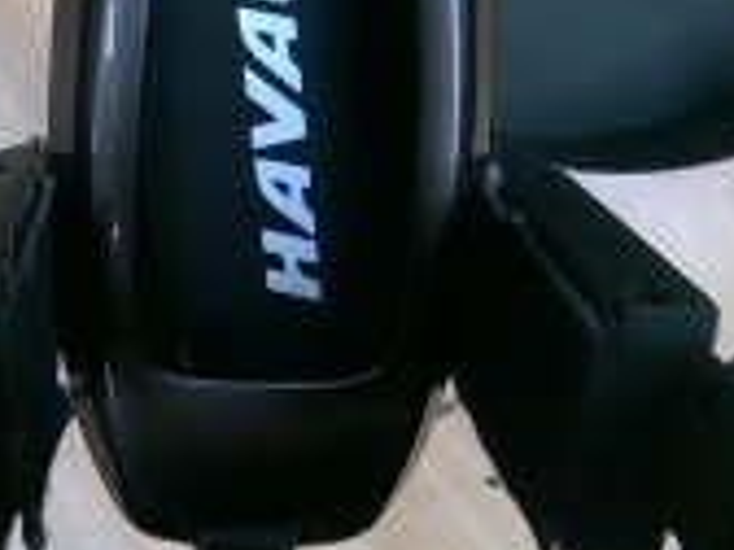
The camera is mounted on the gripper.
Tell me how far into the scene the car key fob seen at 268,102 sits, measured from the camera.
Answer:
78 mm.
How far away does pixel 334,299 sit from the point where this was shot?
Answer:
84 mm.
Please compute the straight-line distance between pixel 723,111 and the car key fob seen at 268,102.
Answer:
142 mm.
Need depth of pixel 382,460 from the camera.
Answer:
87 mm.
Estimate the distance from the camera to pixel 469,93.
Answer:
81 mm.
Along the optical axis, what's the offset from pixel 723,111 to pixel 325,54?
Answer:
-119 mm.
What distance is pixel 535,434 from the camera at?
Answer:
82 mm.
